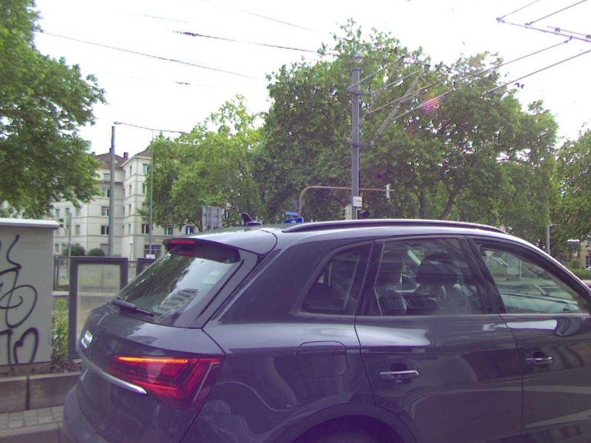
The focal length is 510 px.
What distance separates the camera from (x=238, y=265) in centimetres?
224

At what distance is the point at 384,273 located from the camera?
3559 millimetres

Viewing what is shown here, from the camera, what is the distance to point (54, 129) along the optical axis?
120 ft

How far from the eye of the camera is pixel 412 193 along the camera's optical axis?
53.0 m

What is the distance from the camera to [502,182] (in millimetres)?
36571

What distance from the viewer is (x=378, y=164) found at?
37486mm

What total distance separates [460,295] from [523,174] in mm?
41852

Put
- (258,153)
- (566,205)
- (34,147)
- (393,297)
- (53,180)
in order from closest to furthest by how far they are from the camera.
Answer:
(393,297) < (34,147) < (53,180) < (258,153) < (566,205)

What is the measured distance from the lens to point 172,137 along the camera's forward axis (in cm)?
6702

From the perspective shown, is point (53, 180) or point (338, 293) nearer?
point (338, 293)

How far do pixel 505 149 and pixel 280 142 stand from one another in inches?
786

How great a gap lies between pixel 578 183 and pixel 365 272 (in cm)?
8301

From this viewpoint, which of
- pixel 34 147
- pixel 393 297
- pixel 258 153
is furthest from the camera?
pixel 258 153

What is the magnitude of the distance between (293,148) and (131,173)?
41.8 m

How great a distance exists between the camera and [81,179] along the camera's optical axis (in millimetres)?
33965

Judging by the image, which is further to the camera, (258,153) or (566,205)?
(566,205)

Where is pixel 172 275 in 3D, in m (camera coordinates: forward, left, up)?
(3.05, 0.73, -0.31)

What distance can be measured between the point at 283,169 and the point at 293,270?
4378cm

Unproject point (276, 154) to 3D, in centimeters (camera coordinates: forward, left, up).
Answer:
(4602, 162, 564)

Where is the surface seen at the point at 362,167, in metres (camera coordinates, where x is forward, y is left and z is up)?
(39.27, -5.17, 3.95)

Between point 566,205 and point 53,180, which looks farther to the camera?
point 566,205

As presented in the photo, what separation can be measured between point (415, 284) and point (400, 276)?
341 mm

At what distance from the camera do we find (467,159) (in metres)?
37.8
